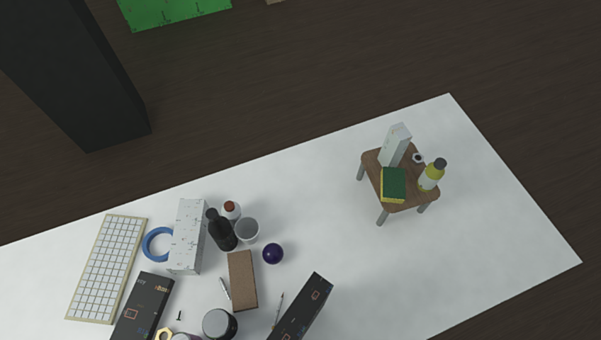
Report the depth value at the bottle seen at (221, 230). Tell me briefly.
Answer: Close to 35.5 inches.
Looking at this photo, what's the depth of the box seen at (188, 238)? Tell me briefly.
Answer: 38.6 inches or so.
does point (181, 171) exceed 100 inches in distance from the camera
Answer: no
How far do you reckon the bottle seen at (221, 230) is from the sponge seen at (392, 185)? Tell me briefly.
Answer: roughly 18.5 inches
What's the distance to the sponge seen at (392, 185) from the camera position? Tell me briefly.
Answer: 37.7 inches, roughly.
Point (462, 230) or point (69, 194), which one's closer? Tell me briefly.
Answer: Looks like point (462, 230).
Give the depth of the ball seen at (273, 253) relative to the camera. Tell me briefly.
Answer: Depth: 38.4 inches.
